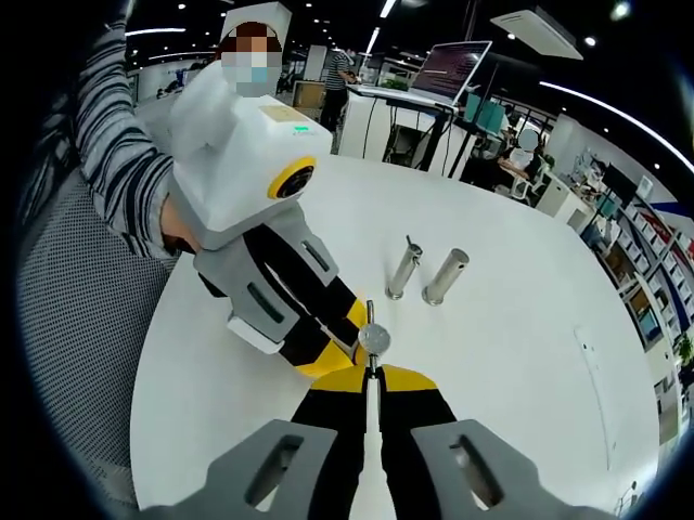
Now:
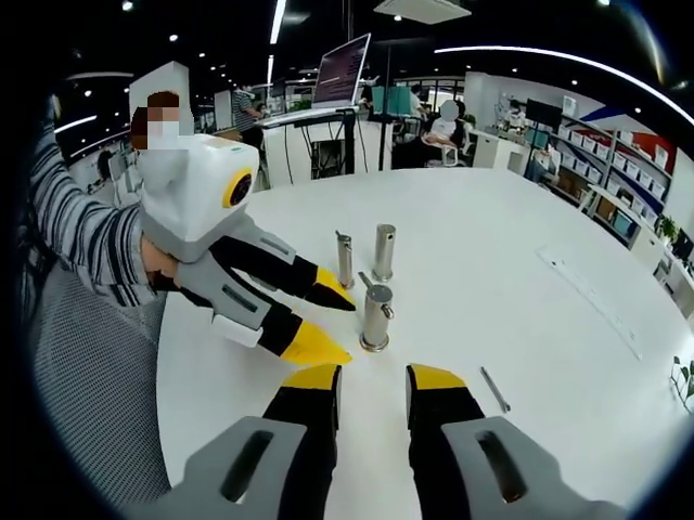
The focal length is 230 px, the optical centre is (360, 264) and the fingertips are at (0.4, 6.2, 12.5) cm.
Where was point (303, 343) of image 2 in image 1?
[324, 361]
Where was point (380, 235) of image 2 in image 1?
[450, 259]
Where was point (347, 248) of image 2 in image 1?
[414, 261]
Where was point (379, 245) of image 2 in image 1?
[445, 269]
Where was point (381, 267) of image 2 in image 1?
[436, 290]
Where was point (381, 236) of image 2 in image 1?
[451, 261]
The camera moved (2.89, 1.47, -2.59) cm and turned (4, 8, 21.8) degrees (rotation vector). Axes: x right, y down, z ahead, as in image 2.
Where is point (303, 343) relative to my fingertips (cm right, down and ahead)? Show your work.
Match in image 1: (324, 361)
Lens distortion: small
Without the rotation = (324, 361) rotated by (-4, -8, -21.8) degrees = (334, 396)
Parallax in y = 396 - 343 = 53 px
Pixels from centre = 396 - 264 = 132 px
Depth = (focal length * move down - pixels from centre * move ahead) / parallax = (230 * 1.47 - 132 * (-2.59)) / 53 = (338.1 - (-341.88)) / 53 = 679.98 / 53 = 12.8 cm
Right of the camera ≈ -3.4 cm
Down from the camera ≈ 4.7 cm
From the fingertips = (right, down, depth) - fingertips = (-3.4, 4.7, 12.8) - (0.4, 6.2, 12.5) = (-3.8, -1.5, 0.3) cm
Would the fingertips close on that exact spot? maybe
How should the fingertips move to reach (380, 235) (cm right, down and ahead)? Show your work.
Match in image 1: (450, 259)
Lens distortion: too large to triangulate
Depth ≈ 23.5 cm
Right of the camera = (x - centre x) * depth / focal length = (380 - 360) * 23.5 / 230 = 2.0 cm
Down from the camera = (y - centre y) * depth / focal length = (235 - 264) * 23.5 / 230 = -3.0 cm
From the fingertips = (right, down, depth) - fingertips = (2.0, -3.0, 23.5) - (0.4, 6.2, 12.5) = (1.6, -9.2, 11.0) cm
Would the fingertips close on that exact spot? no
